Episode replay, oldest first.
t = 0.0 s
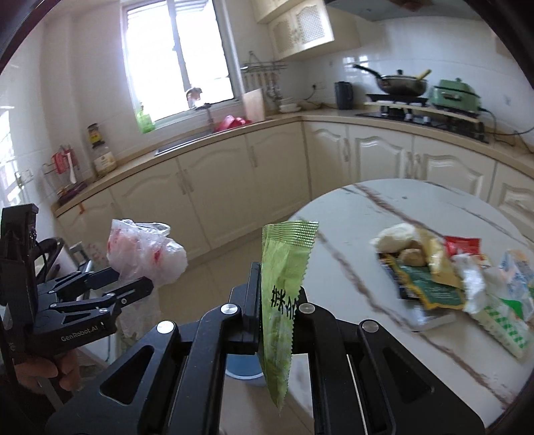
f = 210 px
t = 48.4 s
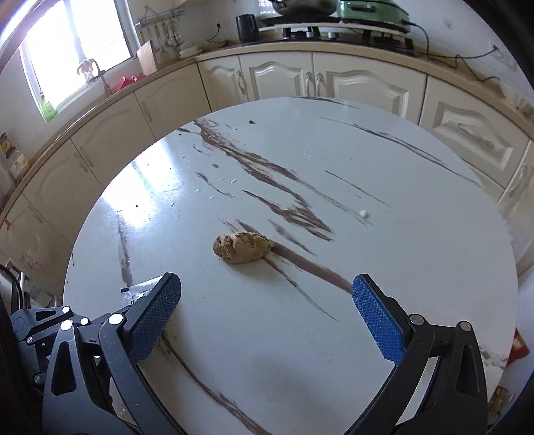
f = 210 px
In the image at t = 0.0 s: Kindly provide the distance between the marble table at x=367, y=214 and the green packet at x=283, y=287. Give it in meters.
0.38 m
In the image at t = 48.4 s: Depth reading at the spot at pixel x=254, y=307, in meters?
0.14 m
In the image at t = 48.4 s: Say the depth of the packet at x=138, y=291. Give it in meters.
0.16 m
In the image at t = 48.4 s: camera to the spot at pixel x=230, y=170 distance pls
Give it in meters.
0.24 m
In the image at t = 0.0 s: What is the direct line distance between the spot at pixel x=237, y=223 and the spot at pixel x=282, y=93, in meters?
1.37 m
